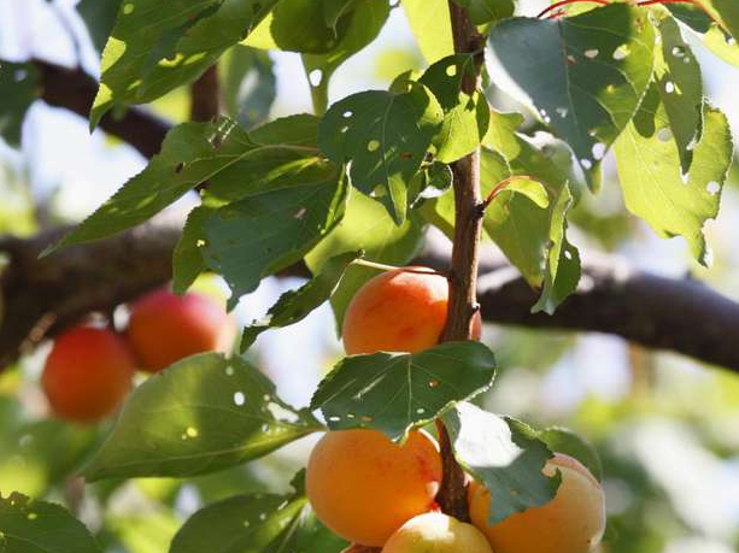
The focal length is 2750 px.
What's your best estimate of how long the green leaf located at (198, 422) is in cm? Just the number. Answer: 6.7
In this picture, how far from the camera is the green leaf located at (198, 422) in cm? Just the number. Answer: 84.4
